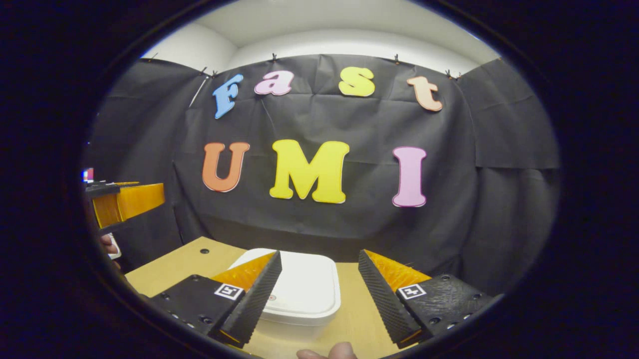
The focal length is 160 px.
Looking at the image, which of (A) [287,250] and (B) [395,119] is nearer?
(B) [395,119]

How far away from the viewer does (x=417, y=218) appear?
0.643 m

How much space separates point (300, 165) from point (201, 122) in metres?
0.784

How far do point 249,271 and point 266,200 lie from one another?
2.120ft

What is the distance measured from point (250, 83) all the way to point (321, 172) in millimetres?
814

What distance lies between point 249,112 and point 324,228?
0.796 m

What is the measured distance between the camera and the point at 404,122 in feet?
2.098

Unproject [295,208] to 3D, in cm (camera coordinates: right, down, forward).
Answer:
(-11.6, 12.2, 71.1)

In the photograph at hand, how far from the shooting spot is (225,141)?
2.422 feet

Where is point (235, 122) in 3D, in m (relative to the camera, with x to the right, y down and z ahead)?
(-0.482, -0.402, 0.736)

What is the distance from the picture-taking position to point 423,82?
588mm

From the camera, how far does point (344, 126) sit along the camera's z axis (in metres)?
0.695

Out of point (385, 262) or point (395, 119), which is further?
point (395, 119)

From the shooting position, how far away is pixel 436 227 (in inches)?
24.47

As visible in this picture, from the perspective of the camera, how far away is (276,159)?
717 mm

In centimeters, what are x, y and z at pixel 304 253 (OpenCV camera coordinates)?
(-7.9, 38.5, 72.4)

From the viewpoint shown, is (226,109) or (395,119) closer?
(395,119)

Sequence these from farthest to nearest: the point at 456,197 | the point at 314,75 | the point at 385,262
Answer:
the point at 314,75, the point at 456,197, the point at 385,262

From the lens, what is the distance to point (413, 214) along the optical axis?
0.643m

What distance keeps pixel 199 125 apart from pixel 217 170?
424 mm

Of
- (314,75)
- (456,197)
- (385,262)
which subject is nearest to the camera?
(385,262)

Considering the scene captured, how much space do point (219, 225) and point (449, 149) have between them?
1315 mm

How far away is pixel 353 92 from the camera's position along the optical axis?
0.682m
